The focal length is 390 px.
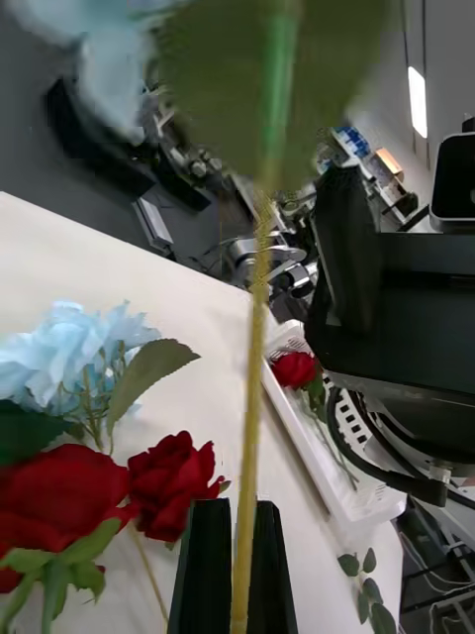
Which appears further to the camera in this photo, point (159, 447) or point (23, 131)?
point (23, 131)

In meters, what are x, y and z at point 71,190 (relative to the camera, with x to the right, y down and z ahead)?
(-0.931, -0.721, 2.197)

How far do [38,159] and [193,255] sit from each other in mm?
1325

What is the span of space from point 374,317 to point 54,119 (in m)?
2.879

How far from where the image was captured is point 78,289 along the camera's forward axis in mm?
446

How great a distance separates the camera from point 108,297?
489mm

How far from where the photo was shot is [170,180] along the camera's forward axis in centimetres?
350.7

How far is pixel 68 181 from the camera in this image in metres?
2.221

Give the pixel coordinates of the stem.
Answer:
(251, 416)

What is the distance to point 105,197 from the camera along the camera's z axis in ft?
8.169

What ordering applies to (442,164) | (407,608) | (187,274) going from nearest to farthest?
1. (442,164)
2. (187,274)
3. (407,608)

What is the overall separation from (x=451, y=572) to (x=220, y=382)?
404.5cm

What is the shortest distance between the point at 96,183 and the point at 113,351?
2.511 metres

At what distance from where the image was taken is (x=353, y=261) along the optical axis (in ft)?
0.453

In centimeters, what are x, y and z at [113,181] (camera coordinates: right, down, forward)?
(-83.9, -93.2, 265.8)

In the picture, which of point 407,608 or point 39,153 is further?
point 407,608

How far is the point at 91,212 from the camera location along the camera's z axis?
7.330 ft

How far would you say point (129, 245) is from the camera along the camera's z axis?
0.623m
